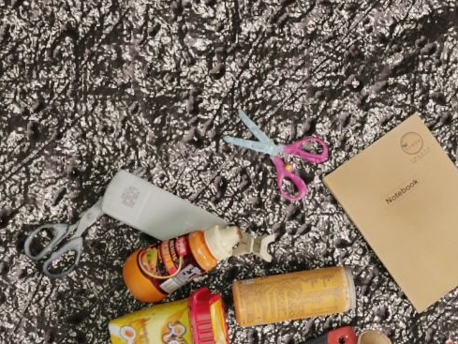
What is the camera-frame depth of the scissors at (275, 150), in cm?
106.4
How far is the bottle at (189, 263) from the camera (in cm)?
101.7
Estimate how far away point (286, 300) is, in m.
1.03
